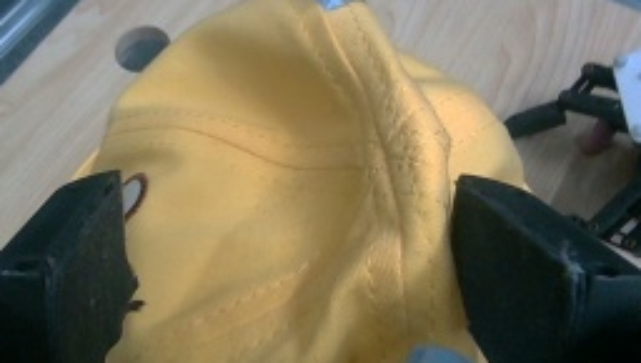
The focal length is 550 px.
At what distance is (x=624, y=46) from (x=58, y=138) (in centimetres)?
47.8

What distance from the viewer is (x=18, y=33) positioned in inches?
46.85

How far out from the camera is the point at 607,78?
403mm

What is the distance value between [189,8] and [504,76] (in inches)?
10.90

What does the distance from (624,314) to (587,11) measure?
50.1 cm

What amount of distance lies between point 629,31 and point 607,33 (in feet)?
0.065

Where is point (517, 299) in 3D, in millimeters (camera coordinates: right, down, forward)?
(29, 18, 85)

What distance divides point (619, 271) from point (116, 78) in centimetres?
44.3

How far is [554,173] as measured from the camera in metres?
0.439

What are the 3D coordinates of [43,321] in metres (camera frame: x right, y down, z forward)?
(-0.036, 0.018, 0.065)

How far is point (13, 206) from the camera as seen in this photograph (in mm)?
397

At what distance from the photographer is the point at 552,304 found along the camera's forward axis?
0.077m

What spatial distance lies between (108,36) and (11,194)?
0.541 ft

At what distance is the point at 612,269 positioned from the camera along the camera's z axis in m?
0.074

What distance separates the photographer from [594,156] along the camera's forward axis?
448mm

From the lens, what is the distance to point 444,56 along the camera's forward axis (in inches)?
18.82

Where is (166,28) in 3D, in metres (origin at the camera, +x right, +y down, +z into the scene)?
(-0.138, -0.137, 0.474)

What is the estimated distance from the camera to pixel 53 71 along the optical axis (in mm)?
449
